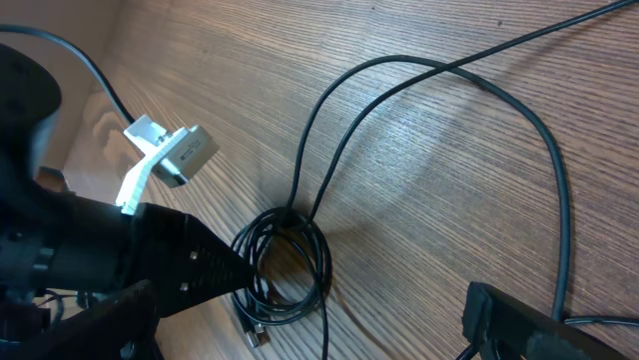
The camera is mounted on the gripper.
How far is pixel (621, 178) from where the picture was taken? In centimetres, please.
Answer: 15.0 centimetres.
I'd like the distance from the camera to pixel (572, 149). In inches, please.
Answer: 6.4 inches.
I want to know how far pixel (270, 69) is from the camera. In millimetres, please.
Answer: 324 millimetres.
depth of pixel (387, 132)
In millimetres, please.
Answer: 231 millimetres.
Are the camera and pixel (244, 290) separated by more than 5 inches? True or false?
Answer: True.
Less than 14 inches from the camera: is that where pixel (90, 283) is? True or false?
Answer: True.
